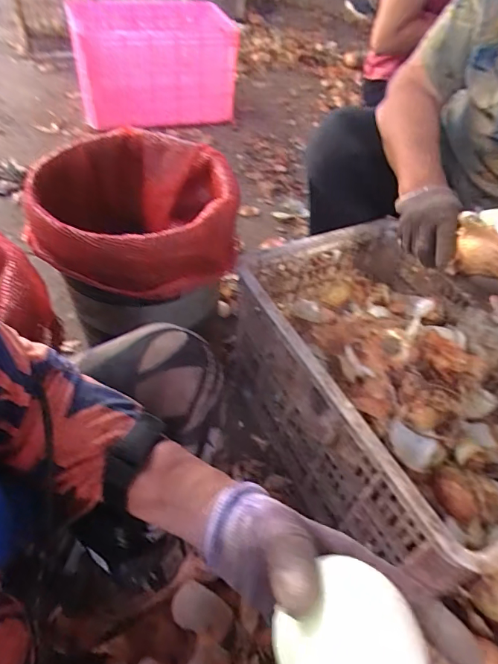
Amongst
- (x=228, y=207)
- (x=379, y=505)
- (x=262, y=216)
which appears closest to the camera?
(x=379, y=505)

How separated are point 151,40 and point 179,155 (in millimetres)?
870

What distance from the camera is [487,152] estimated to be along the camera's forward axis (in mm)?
712

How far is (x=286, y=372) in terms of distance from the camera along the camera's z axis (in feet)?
2.227

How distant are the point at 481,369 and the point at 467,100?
1.415 ft

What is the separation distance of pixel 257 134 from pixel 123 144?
2.867 ft

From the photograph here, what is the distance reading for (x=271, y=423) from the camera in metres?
0.811

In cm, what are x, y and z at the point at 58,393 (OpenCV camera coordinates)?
(-14.5, 4.7, 34.1)

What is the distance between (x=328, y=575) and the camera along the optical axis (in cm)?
24.9

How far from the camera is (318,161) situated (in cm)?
80.1

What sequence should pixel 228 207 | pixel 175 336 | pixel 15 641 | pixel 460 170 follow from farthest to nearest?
pixel 460 170 → pixel 228 207 → pixel 175 336 → pixel 15 641

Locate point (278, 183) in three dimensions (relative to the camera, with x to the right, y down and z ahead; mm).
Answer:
(90, -461, 1404)

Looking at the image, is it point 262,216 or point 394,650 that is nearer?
point 394,650

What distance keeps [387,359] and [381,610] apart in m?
0.513

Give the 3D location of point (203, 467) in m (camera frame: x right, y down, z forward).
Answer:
(-0.034, 0.100, 0.332)

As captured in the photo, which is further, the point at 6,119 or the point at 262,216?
the point at 6,119

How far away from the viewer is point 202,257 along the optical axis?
639 millimetres

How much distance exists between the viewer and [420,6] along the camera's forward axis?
117.1 centimetres

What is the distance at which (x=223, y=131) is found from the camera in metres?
1.585

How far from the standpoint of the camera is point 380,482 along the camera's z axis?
0.544m

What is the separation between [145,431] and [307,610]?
175 mm

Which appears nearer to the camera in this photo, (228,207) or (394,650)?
(394,650)

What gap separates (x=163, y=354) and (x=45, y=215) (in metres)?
0.341
